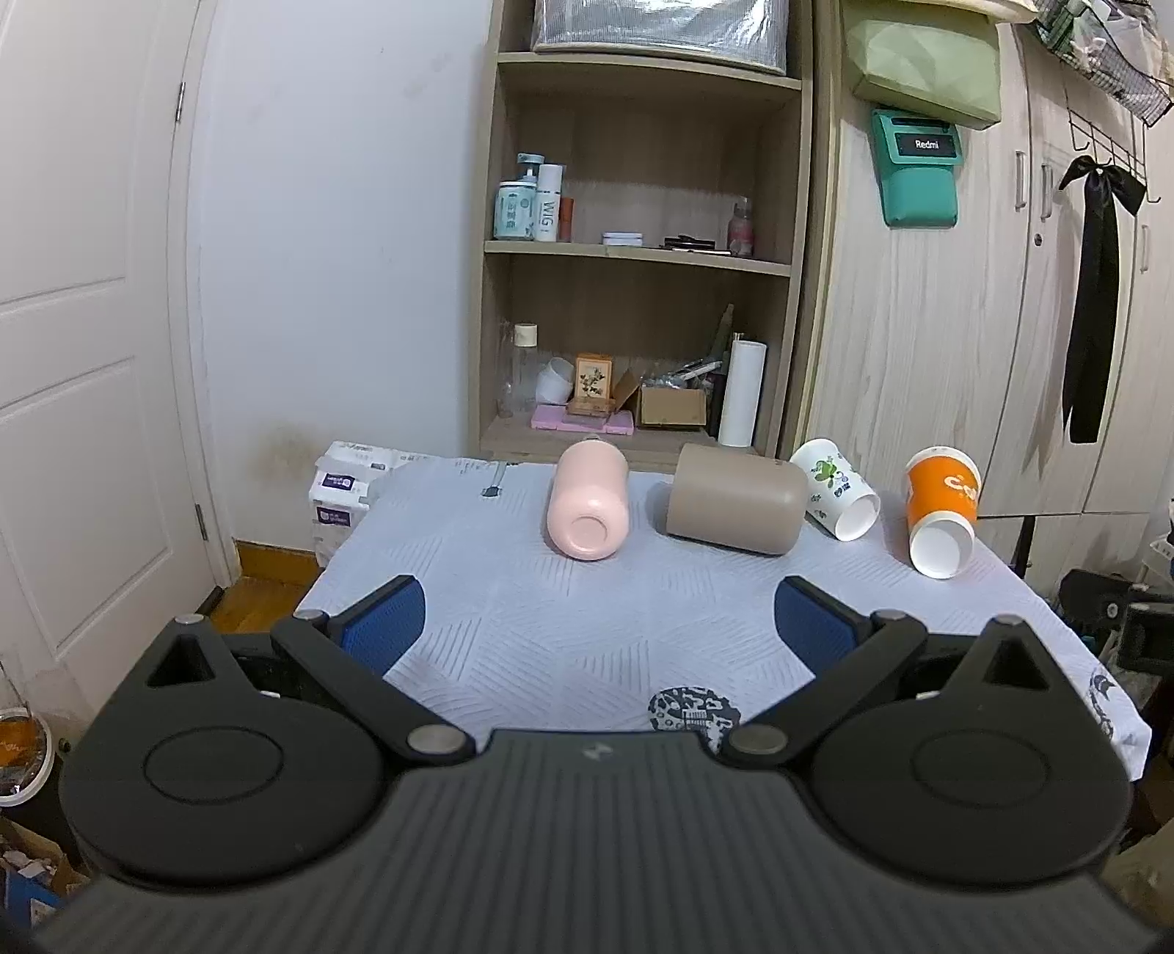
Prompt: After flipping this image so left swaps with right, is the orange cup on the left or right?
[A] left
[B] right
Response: A

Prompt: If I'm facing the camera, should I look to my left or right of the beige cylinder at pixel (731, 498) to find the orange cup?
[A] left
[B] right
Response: A

